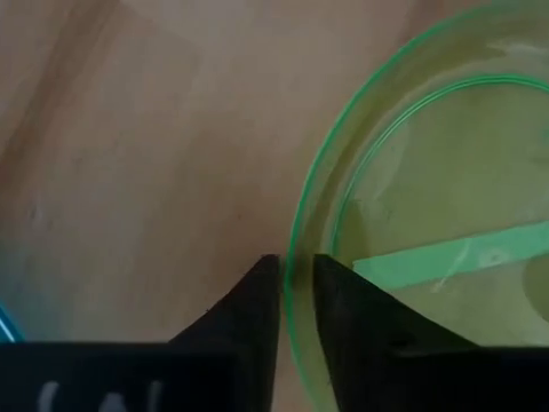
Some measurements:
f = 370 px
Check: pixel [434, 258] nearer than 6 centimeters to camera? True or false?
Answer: False
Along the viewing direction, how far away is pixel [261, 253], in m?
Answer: 0.113 meters, roughly.
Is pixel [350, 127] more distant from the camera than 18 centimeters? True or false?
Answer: False
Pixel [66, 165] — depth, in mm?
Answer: About 97 millimeters.
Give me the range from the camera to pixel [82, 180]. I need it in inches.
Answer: It's roughly 3.9 inches from the lens.
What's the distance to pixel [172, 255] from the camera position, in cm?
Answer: Around 10.6 centimeters.
